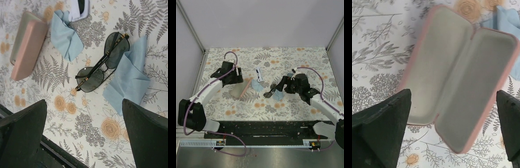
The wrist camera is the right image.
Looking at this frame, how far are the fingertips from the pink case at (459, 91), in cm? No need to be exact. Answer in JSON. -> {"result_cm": 8}
